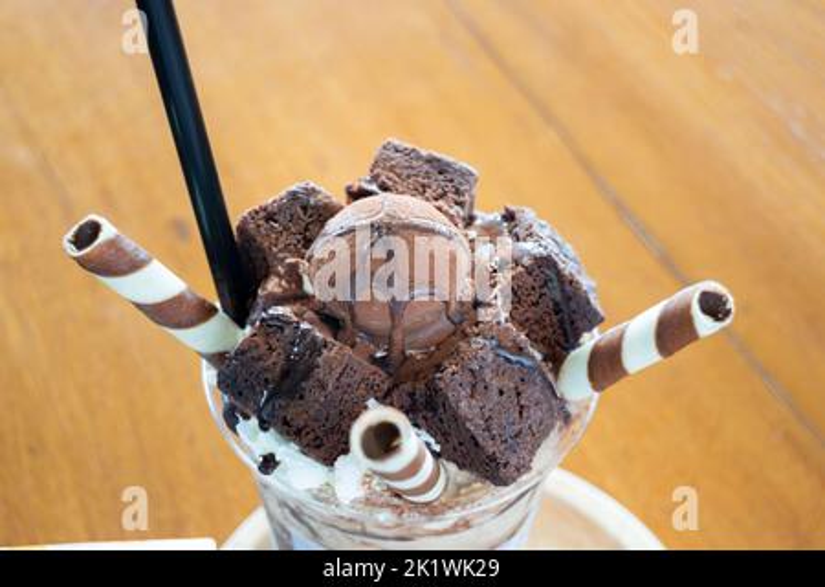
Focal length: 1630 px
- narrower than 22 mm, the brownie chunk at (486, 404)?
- no
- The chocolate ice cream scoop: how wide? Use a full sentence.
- Measured across, the chocolate ice cream scoop comes to 39 mm.
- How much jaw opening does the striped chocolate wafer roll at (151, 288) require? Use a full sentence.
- The span of the striped chocolate wafer roll at (151, 288) from edge to edge is 11 mm.
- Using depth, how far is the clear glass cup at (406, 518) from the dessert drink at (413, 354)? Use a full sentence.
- Between the clear glass cup at (406, 518) and the dessert drink at (413, 354), the distance is 40 mm.
